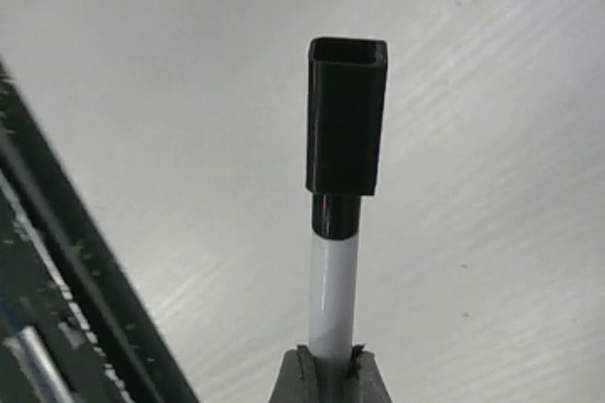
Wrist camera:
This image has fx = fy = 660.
how long the black cap is in cm? Digits only.
2.6

Before I do anything, I need to know how wide the black cap is. In cm, please. Digits only.
1.2

distance camera the black cap
In cm, please. Digits only.
10.4

